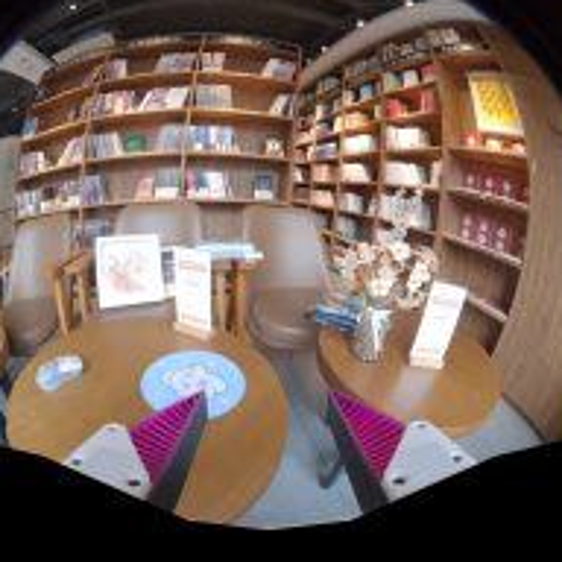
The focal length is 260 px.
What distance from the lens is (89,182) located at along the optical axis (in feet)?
4.859

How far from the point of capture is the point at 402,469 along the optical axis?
0.064m

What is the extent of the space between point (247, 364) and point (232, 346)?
0.230ft

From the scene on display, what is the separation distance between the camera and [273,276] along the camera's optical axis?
124.0cm

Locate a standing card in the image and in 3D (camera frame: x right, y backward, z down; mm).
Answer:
[437,323], at (374, -521, 94)

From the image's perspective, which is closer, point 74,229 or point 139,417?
point 139,417

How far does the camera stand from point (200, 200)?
1895mm

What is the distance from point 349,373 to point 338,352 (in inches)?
3.20

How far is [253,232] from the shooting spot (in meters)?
1.222

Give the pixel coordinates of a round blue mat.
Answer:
(194, 384)

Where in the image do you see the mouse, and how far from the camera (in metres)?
(60,373), 0.323 metres

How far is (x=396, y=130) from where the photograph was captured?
6.471ft

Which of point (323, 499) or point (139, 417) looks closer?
point (139, 417)

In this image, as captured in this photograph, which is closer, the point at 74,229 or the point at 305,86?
the point at 74,229

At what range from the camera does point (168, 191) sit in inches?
69.36

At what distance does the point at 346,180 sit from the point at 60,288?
3.009 m

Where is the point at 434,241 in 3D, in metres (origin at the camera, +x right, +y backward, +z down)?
(1.248, -1.794, -0.338)

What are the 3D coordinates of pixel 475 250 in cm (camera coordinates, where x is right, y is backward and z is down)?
(157.3, -160.2, -27.7)

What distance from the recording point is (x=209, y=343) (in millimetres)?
567

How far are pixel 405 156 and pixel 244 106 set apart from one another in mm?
1606

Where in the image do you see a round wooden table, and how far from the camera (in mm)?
(86, 405), 308 mm
